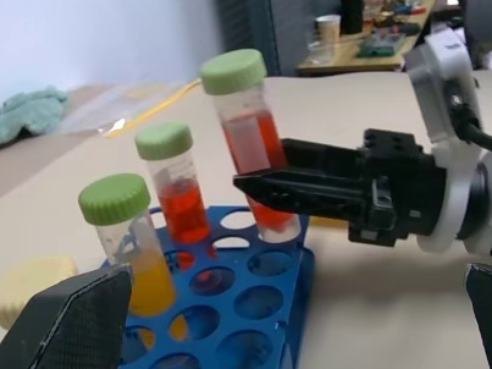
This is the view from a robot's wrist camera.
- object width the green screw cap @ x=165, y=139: 0.033 m.
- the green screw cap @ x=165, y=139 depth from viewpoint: 0.287 m.
